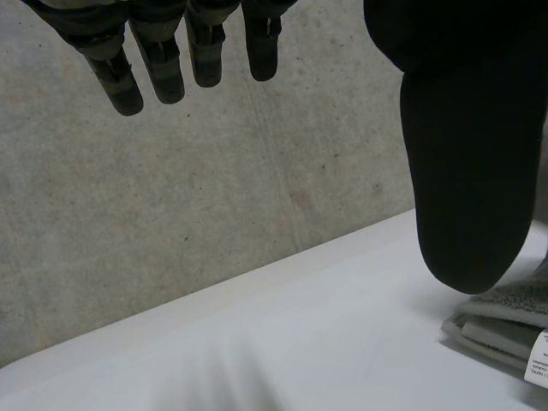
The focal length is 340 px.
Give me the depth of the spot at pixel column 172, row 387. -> About 318 mm
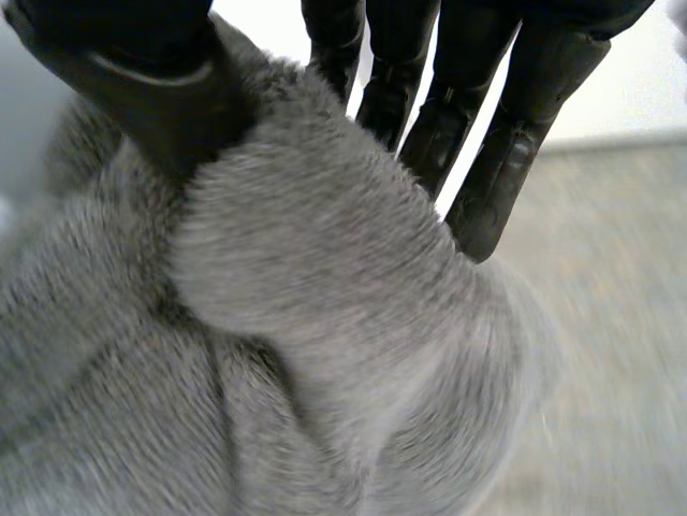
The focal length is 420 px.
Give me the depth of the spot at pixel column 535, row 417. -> About 600 mm
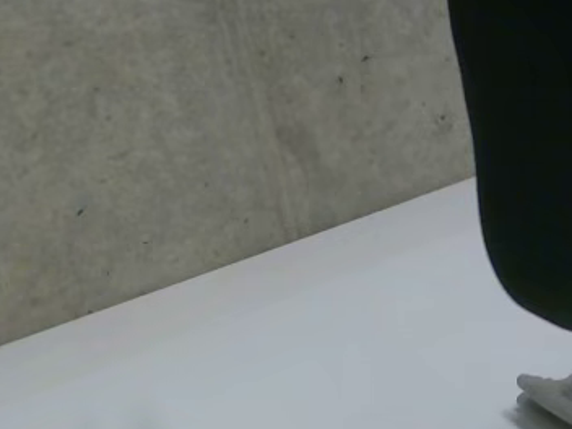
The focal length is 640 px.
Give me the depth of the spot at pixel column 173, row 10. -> About 629 mm
